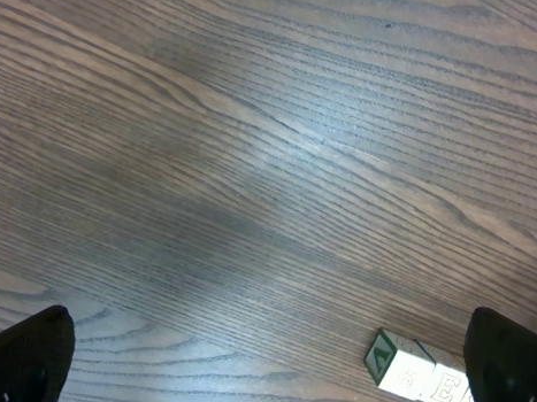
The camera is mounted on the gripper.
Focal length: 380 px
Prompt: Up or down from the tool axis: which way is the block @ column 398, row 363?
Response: Down

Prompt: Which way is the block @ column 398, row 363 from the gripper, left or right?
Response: Right

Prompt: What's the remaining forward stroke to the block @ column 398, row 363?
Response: About 10.1 cm

